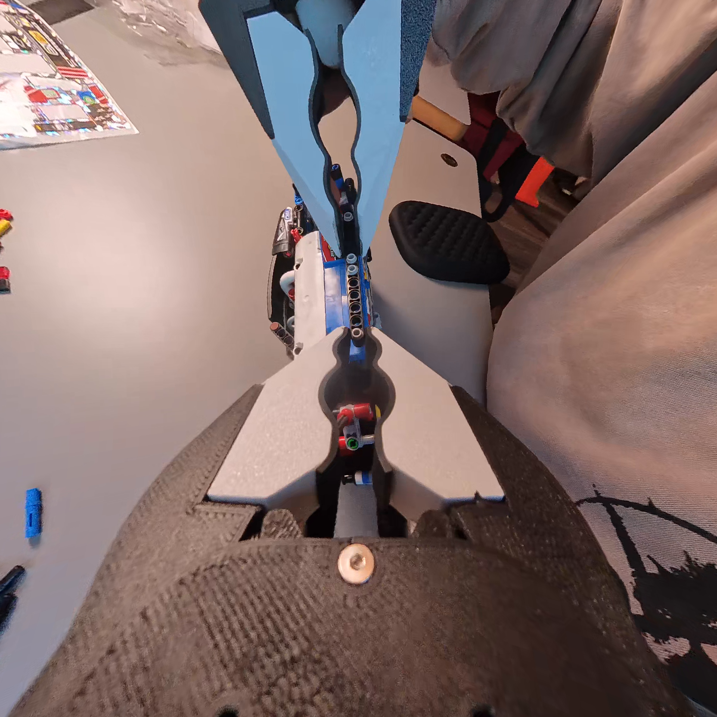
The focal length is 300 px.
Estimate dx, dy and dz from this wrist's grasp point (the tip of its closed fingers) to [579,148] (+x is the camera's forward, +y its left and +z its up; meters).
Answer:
(0.157, -0.227, 0.202)

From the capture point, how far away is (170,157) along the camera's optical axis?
1.014 ft

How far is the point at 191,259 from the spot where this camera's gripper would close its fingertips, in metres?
0.20

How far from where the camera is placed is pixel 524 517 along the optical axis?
0.06 m

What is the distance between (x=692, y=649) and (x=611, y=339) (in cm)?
18.3

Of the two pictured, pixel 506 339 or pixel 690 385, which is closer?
pixel 690 385

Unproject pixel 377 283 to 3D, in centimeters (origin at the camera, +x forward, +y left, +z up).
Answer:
(34.1, -2.2, 8.5)

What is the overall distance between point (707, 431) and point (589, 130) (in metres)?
0.28

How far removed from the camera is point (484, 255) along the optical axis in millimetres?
416

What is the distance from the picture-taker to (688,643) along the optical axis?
15.7 cm

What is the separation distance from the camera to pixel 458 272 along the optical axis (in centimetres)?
38.4

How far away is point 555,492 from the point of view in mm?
66

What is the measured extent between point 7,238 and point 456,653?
1.125 feet

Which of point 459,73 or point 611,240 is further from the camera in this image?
point 459,73

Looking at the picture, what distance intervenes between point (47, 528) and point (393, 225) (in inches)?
15.93

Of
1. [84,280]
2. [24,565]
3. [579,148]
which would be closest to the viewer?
[24,565]

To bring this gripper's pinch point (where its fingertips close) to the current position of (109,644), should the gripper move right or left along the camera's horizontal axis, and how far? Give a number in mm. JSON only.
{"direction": "left", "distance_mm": 35}

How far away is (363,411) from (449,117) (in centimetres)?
65.7

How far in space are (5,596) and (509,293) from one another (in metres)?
0.61

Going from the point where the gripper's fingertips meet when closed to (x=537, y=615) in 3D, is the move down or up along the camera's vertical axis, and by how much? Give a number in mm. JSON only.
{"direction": "down", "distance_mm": 53}

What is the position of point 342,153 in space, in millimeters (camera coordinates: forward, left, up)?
(431, 23, 294)

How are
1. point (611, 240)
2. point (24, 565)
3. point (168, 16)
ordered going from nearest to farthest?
point (24, 565) → point (611, 240) → point (168, 16)

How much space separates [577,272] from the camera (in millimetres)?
276

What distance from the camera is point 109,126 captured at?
0.29 metres

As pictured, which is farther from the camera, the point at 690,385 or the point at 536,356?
the point at 536,356

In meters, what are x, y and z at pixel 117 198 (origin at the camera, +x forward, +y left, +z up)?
(0.265, 0.212, 0.141)

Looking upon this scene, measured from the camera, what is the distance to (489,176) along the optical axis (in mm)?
1057
